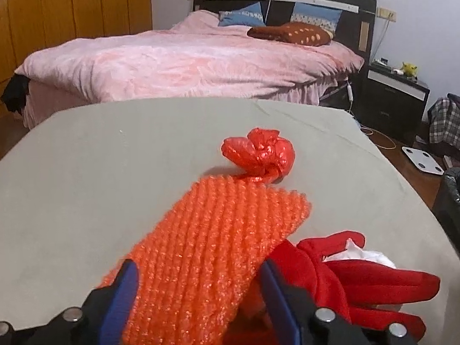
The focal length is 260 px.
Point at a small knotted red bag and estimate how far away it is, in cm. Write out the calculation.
Location: (259, 152)
Edges: (243, 136), (286, 176)
Span in pixels = √((286 − 243)² + (176 − 136)²) = 59 px
True span ≈ 5.5 cm
Depth = focal length × true span ÷ span in pixels = 260 × 5.5 ÷ 59 = 24.2 cm
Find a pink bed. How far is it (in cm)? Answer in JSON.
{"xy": [181, 67], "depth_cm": 62.9}
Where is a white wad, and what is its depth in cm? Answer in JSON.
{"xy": [368, 256], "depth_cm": 12.8}
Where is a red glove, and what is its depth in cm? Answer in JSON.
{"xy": [376, 284], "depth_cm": 10.9}
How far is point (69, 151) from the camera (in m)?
0.313
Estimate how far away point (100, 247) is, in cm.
19.2
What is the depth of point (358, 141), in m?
0.328
